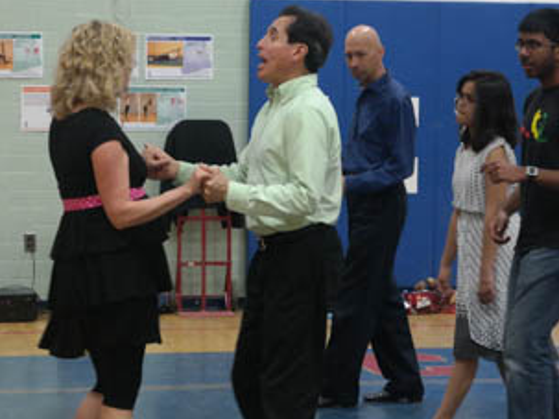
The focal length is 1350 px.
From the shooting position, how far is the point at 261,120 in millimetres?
4823

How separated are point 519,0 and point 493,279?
227 inches

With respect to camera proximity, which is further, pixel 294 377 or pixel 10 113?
pixel 10 113

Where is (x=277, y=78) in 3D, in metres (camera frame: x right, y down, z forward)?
(-0.01, -0.46, 4.75)

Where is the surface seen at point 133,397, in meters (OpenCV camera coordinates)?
(-0.51, 0.65, 4.71)

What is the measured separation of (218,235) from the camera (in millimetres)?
11031

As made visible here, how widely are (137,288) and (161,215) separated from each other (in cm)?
26

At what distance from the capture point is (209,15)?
10945 mm

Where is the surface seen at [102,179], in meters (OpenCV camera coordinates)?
(-0.59, -0.10, 4.50)

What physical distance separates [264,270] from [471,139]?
1.81 metres

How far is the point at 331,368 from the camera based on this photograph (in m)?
7.05

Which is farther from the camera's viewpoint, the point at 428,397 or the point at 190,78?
the point at 190,78

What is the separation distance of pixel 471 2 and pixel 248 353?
696cm

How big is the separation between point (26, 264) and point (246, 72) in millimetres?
2346

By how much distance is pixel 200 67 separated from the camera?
1095 cm

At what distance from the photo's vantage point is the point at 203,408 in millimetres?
7062

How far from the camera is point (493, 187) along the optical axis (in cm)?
583

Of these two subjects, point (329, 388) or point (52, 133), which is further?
point (329, 388)

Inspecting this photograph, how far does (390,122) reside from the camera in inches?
269

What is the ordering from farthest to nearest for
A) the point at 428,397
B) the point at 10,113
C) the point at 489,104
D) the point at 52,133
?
1. the point at 10,113
2. the point at 428,397
3. the point at 489,104
4. the point at 52,133

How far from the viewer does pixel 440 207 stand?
11216 mm

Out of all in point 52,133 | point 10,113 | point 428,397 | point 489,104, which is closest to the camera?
point 52,133

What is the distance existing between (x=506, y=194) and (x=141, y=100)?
18.1 ft
